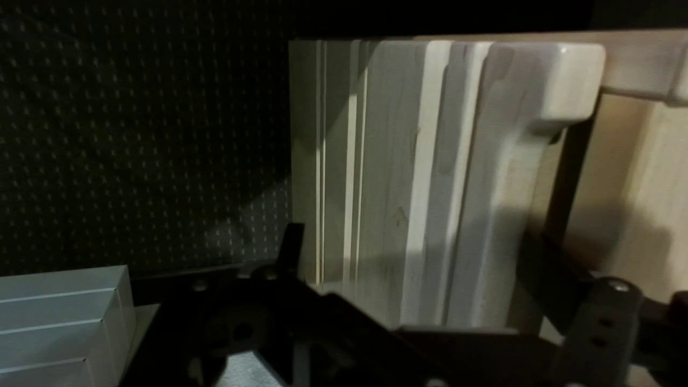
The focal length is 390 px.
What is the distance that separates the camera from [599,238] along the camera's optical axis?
0.442ft

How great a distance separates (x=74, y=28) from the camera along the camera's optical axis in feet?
2.252

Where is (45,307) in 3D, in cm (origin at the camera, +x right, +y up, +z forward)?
(-44.2, -16.6, 58.5)

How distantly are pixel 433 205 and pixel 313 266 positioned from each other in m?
0.410

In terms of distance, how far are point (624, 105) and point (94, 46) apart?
32.39 inches

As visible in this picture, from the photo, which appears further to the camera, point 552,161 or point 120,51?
point 120,51

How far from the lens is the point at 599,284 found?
4.69 inches

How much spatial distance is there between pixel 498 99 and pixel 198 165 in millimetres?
764

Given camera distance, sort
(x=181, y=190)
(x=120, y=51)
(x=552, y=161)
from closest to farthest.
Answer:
(x=552, y=161)
(x=120, y=51)
(x=181, y=190)

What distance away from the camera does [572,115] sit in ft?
0.434

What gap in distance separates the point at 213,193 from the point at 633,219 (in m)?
0.818

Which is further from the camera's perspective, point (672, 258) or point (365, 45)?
point (365, 45)

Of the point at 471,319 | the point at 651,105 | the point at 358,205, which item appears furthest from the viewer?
the point at 358,205

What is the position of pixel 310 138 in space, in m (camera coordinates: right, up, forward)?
(-0.046, 0.079, 0.544)

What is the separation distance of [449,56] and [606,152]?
0.274 ft

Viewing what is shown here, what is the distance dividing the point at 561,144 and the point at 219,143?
29.71 inches

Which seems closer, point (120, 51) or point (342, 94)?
point (342, 94)

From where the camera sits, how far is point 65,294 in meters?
0.615

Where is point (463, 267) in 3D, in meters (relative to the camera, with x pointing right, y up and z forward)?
(0.056, -0.034, 0.186)

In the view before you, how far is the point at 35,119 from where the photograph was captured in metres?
0.721

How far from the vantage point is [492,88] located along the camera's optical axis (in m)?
0.156

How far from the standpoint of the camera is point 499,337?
0.096 meters

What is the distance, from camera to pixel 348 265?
0.393m
